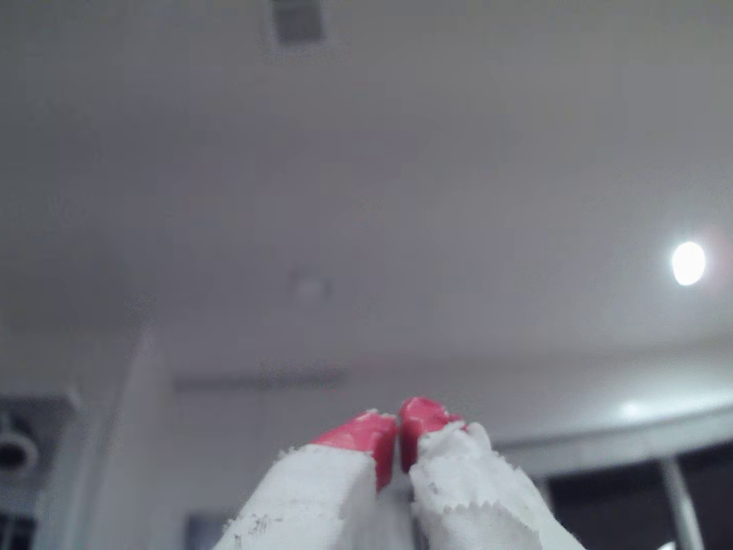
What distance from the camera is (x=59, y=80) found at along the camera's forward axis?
74.6 centimetres

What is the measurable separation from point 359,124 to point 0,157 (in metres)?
0.56

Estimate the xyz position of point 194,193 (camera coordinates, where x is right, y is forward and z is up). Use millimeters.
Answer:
(-249, 884, 120)

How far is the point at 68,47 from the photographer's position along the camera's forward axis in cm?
71.4

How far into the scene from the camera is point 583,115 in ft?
2.62

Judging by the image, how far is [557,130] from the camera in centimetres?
81.8

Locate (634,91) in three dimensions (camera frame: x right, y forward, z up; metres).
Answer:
(0.377, 0.768, 0.258)

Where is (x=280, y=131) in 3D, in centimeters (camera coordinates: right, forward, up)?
(-11.4, 82.2, 19.4)

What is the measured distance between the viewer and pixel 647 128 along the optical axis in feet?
2.65

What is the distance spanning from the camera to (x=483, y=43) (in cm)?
73.2

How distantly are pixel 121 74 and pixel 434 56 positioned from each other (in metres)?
0.41

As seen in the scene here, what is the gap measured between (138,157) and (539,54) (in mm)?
572

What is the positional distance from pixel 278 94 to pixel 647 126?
0.52m

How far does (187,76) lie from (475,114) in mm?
384

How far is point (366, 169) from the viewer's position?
86.6 cm

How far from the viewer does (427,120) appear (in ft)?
2.67

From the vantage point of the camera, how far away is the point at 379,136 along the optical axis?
0.83m
